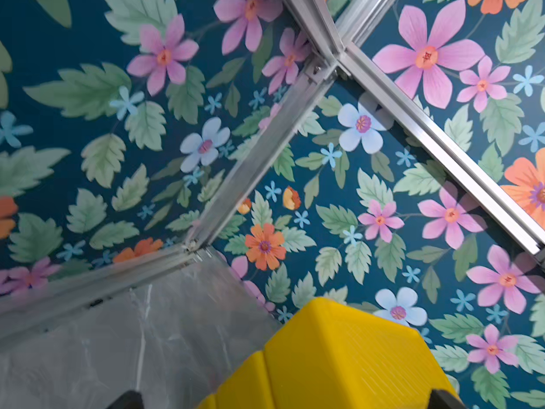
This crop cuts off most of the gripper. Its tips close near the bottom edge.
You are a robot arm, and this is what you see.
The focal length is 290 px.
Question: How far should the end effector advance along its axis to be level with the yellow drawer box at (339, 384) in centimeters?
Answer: 7.8 cm

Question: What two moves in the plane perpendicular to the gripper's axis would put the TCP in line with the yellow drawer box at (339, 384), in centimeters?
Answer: right: 3.4 cm, down: 9.1 cm

